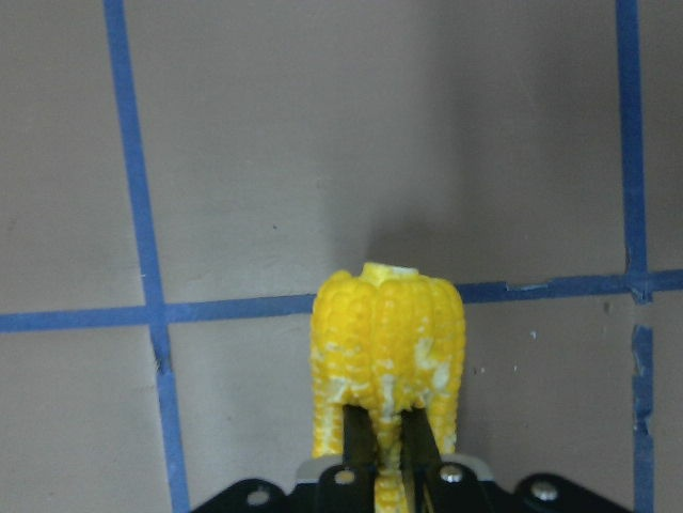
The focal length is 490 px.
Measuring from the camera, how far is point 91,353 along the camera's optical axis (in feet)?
0.84

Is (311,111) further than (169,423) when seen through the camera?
No

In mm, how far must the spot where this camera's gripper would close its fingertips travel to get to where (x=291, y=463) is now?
115

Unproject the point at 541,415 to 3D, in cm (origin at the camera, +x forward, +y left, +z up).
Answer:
(24.6, -9.8, -7.8)

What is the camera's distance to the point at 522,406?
24.6 cm

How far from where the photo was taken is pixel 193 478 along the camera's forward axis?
260 mm

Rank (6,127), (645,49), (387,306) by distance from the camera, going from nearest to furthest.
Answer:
1. (387,306)
2. (645,49)
3. (6,127)

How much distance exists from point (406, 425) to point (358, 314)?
0.04m

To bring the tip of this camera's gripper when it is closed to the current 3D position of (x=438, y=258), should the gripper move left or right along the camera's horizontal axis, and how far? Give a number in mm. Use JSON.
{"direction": "right", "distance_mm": 33}

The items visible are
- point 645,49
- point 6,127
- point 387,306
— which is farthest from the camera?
point 6,127

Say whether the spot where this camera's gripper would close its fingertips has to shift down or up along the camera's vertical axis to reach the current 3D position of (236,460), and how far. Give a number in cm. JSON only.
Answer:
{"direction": "down", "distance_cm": 4.7}

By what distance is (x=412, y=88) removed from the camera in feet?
0.76

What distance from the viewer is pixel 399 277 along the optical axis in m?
0.16

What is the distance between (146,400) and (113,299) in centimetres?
5.5

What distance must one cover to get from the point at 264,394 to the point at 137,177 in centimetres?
12.6

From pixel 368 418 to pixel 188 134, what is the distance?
0.17 meters

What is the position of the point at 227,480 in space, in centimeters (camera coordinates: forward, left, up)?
(25.9, 6.1, -11.6)

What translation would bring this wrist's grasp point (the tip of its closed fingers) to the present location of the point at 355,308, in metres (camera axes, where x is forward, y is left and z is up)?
(-0.008, 0.009, 0.042)

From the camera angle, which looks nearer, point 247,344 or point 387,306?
point 387,306

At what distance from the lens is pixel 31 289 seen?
0.25 metres

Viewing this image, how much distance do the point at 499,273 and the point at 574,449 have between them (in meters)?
0.10

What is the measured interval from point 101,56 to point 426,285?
0.20 metres

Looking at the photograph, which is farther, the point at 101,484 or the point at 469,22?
the point at 101,484

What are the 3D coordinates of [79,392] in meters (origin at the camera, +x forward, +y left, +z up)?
(0.259, 0.139, -0.070)

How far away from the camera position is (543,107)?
0.756 ft

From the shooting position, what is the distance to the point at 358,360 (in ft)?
0.49

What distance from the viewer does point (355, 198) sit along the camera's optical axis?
24.0 cm
